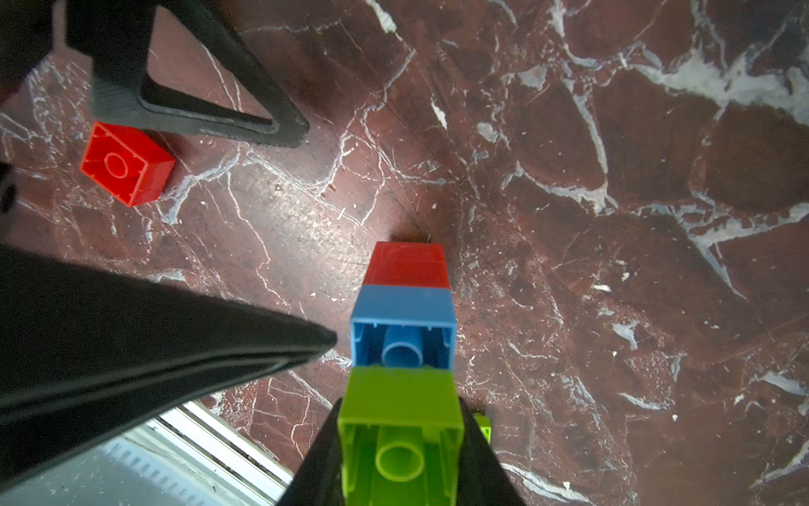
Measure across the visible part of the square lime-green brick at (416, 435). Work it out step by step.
Real size ≈ 3.2 cm
Endpoints: (339, 435), (463, 435)
Size in the image = 463 − 339 = 124 px
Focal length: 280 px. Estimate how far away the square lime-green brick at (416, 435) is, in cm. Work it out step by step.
Distance from the camera = focal length × real size ÷ size in the image = 280 × 3.2 ÷ 124 = 7.2 cm
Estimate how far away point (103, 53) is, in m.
0.098
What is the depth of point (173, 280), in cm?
21.0
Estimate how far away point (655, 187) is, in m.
0.159
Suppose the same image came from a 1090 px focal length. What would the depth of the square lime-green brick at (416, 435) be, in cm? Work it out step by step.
Distance from the camera = focal length × real size ÷ size in the image = 1090 × 3.2 ÷ 124 = 28.1 cm
